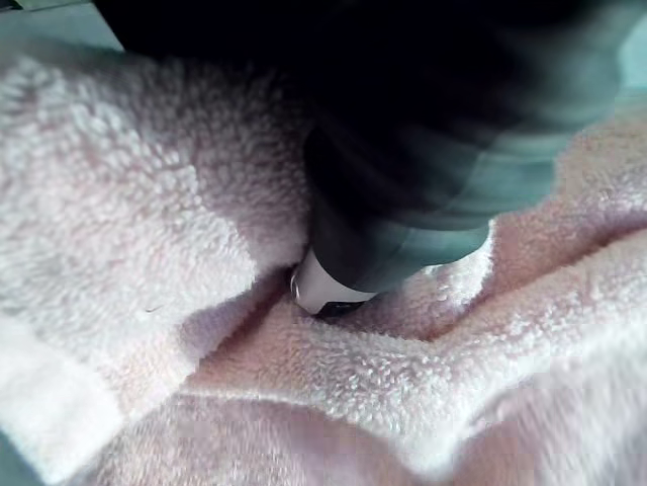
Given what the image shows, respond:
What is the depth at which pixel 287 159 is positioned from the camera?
0.08 metres

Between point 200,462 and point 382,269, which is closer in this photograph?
point 382,269

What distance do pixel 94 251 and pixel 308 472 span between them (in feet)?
0.28

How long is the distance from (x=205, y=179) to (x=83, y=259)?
0.121 feet

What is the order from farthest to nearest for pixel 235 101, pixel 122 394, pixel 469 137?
1. pixel 122 394
2. pixel 235 101
3. pixel 469 137

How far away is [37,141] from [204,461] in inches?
3.77

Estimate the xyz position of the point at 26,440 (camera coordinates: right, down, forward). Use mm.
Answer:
(-91, 56, 89)

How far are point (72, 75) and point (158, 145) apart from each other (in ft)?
0.06

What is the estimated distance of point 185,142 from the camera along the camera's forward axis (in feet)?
0.24

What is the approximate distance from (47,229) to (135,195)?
0.02 metres

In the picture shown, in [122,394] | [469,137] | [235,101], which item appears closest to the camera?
[469,137]

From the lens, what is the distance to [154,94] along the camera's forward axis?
6.8cm

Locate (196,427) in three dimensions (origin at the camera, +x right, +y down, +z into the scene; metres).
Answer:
(-0.043, 0.056, 0.098)

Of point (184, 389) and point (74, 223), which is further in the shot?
point (184, 389)

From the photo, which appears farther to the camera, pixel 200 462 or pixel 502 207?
pixel 200 462

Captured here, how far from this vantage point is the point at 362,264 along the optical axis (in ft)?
0.22

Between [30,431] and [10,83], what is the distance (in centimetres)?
9.5

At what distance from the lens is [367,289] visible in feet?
0.22

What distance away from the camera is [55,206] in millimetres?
71

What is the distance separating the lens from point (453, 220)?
6.5cm

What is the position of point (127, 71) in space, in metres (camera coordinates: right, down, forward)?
(-0.043, -0.038, 0.065)

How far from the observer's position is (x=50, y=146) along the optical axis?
0.07 m

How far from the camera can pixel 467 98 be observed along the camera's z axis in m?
0.05
